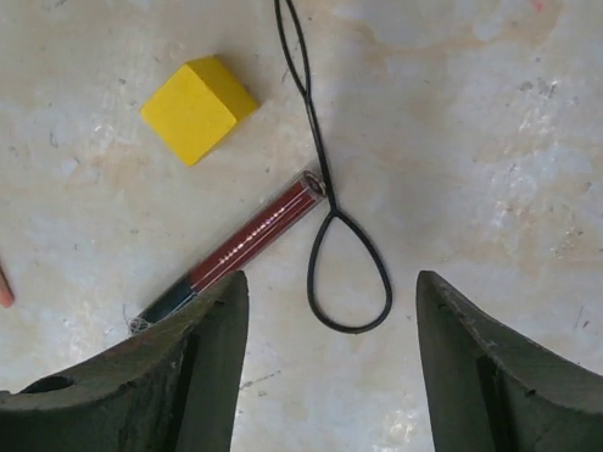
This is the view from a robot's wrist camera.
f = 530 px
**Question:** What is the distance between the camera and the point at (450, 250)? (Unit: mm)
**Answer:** The scene depth at the point at (450, 250) is 198mm.

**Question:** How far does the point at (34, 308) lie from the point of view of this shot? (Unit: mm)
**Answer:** From where the picture was taken, the point at (34, 308) is about 251mm away.

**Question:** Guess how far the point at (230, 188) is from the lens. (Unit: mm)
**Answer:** The point at (230, 188) appears at a camera distance of 207mm.

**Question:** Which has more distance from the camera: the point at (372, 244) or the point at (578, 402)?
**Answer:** Looking at the point at (578, 402) and the point at (372, 244), the one further back is the point at (372, 244).

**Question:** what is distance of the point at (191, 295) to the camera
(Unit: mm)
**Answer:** From the viewpoint of this photo, the point at (191, 295) is 215mm away.

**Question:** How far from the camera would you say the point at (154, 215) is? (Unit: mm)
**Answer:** Measured from the camera, the point at (154, 215) is 219mm away.

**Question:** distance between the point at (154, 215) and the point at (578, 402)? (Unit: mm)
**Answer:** The segment joining the point at (154, 215) and the point at (578, 402) has a length of 185mm.

